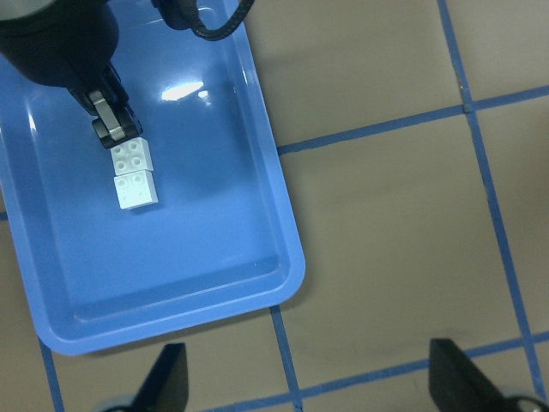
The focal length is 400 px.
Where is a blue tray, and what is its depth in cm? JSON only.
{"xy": [115, 276], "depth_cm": 40.6}
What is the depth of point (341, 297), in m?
0.40
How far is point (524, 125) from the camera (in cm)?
39.6
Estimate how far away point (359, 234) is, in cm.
40.1
